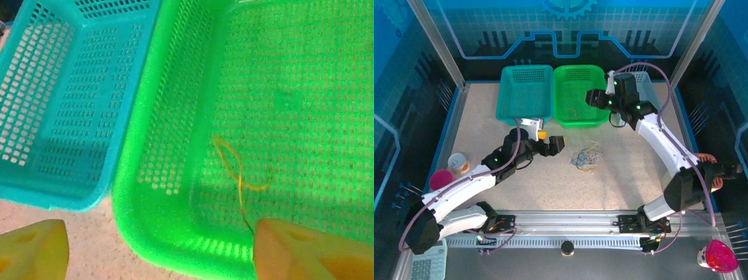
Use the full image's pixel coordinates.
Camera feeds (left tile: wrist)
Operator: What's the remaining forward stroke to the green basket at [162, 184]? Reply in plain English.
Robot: That'd be 22.0 cm.
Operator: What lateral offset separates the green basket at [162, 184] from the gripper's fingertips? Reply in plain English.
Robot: Just about 0.5 cm to the right.
